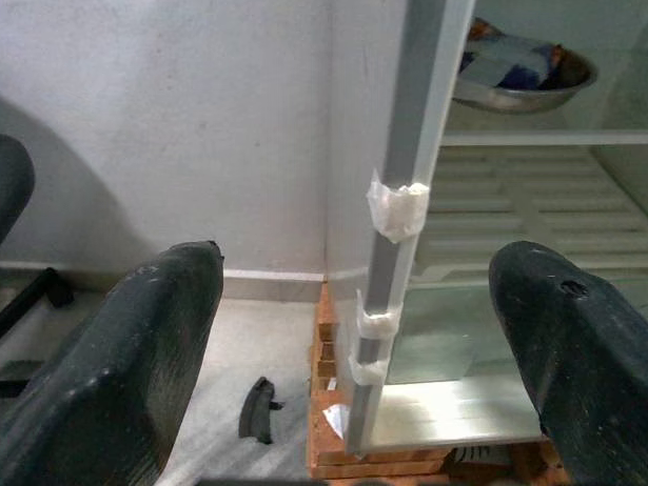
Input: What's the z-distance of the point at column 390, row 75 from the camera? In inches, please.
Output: 8.6
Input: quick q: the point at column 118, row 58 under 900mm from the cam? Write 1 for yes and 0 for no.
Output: 1
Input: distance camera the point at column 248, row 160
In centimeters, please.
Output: 77.1
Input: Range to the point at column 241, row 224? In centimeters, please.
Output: 87.4
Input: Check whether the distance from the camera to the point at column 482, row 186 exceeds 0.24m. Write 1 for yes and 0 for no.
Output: 1
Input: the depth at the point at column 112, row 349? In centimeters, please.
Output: 5.9
